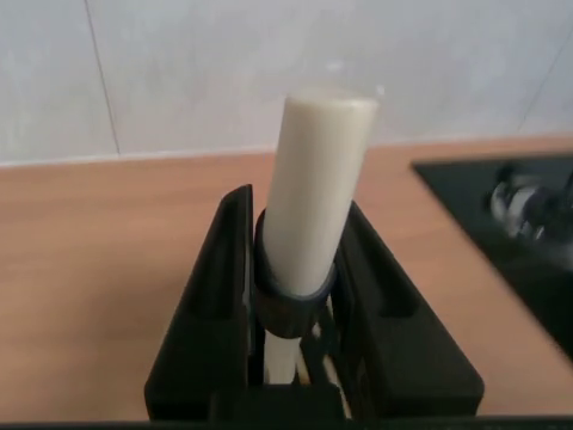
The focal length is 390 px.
Question: How far into the scene is the point at <7, 122>, counting from the camera in millimeters? Answer in a sentence.
Answer: In camera coordinates, the point at <7, 122> has a depth of 552mm.

Question: closest to cam between the point at <121, 366> and the point at <35, 112>? Answer in a sentence.
Answer: Of the point at <121, 366> and the point at <35, 112>, the camera is closer to the point at <121, 366>.

Question: Can you tell how far the point at <393, 129> is from the camera in millimeters? Answer in a sentence.
Answer: The distance between the lens and the point at <393, 129> is 749mm.

